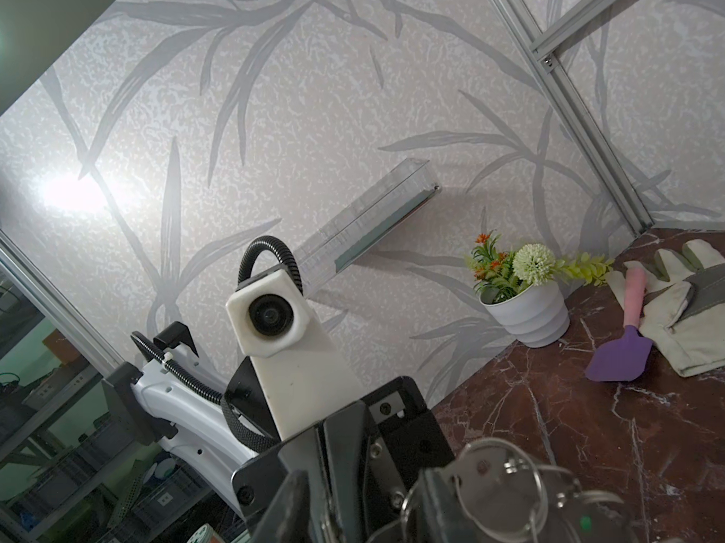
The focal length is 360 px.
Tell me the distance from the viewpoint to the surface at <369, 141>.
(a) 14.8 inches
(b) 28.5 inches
b
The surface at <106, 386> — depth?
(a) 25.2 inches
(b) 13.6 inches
b
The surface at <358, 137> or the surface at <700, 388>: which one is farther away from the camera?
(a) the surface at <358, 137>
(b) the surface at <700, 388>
a
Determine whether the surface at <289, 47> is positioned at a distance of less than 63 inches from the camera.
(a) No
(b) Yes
b
